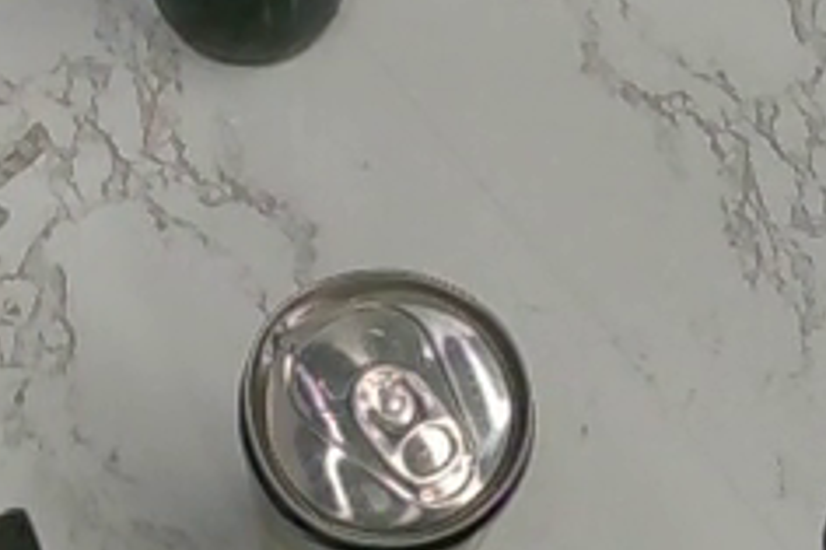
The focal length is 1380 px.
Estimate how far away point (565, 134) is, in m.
0.446
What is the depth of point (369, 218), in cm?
43.0
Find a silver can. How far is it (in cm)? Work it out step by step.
Pixel: (386, 387)
Endpoints: (254, 478), (535, 420)
Size in pixels = sqrt((535 - 254)^2 + (478 - 420)^2) = 287 px
Physical size ≈ 5.4 cm
Depth = focal length * physical size / size in pixels = 1380 * 5.4 / 287 = 26.0 cm
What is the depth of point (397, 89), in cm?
44.6
